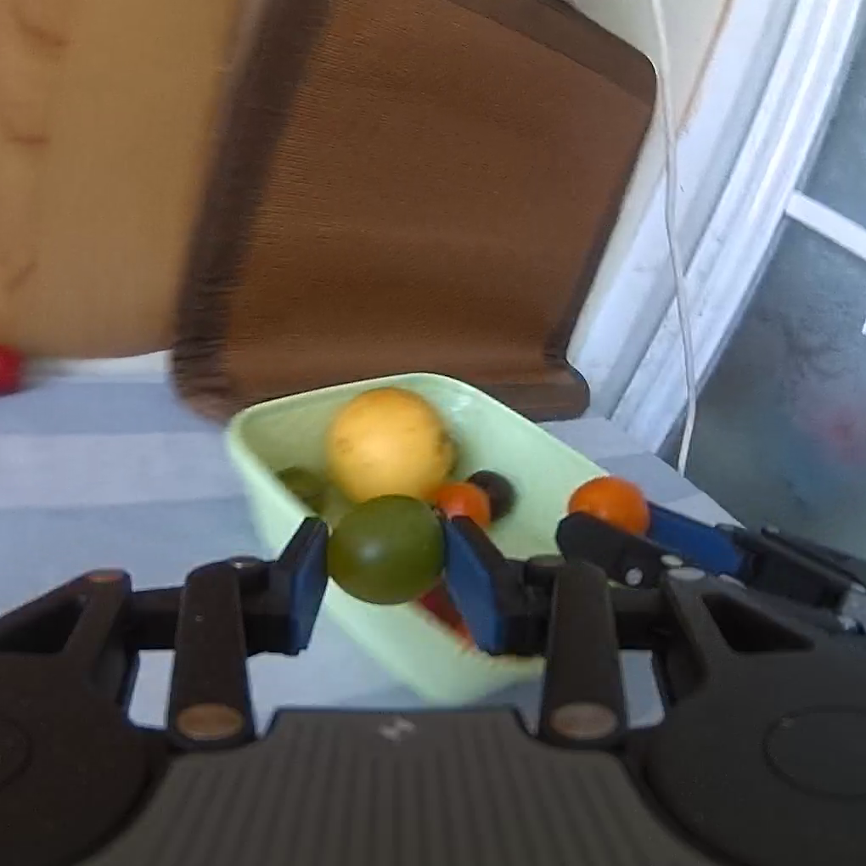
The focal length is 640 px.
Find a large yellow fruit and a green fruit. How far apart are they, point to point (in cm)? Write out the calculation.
Large yellow fruit: at (387, 446), depth ≈ 29.2 cm
Green fruit: at (385, 549), depth ≈ 13.8 cm
Gap across the image ≈ 0.8 cm
Depth gap = 29.2 − 13.8 = 15.4 cm
Total distance = √(gap across the image² + depth gap²) = √(0.8² + 15.4²) = 15.4 cm
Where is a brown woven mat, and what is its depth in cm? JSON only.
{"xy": [424, 184], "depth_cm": 41.1}
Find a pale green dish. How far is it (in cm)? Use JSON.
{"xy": [355, 624], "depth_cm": 24.2}
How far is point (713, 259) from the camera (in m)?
0.557
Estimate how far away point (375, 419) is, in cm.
29.7
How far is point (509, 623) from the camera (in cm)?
10.0
